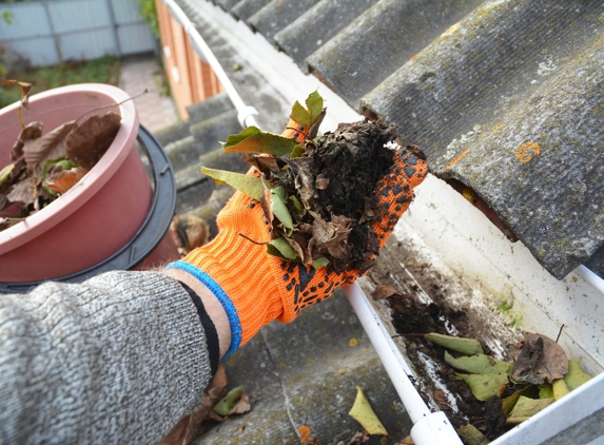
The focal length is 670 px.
<question>Jaw opening for the decaying brown leaf @ x=539, y=360? Reply in plain English.</question>
<answer>roughly 4.2 cm</answer>
<question>How much is the width of the orange knitted glove @ x=276, y=276? Reply in plain English.</question>
<answer>About 11.5 cm.</answer>
<question>Roughly how far is the orange knitted glove @ x=276, y=276 from the decaying brown leaf @ x=539, y=360 in the actual scene? Reply in plain English.</question>
<answer>About 22.5 cm, straight-line.</answer>
